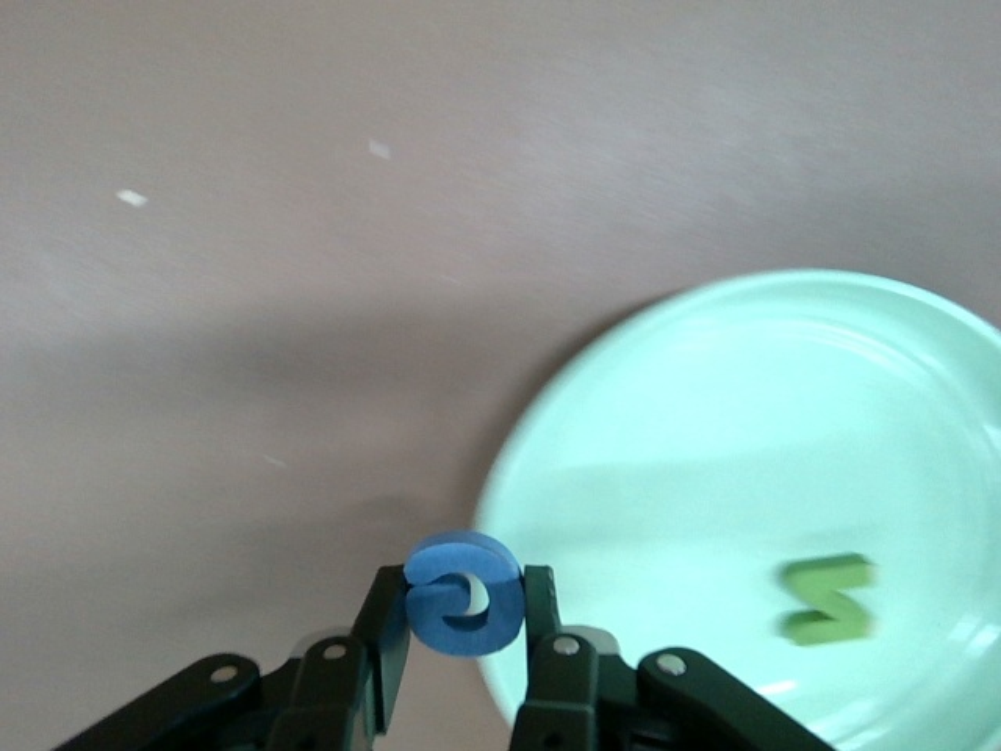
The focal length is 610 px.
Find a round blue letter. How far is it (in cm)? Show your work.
Location: (465, 592)
Edge pixels: (405, 597), (523, 592)
Span in the image = sqrt((523 - 405)^2 + (597 - 592)^2) = 118 px
Physical span: about 2.9 cm
Depth = focal length * physical span / span in the image = 610 * 2.9 / 118 = 15.0 cm
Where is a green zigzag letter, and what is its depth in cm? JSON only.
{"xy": [826, 600], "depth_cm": 21.1}
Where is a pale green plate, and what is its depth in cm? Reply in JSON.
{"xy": [704, 454], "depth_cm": 20.7}
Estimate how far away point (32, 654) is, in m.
0.222
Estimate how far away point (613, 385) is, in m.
0.198
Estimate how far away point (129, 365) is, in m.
0.202
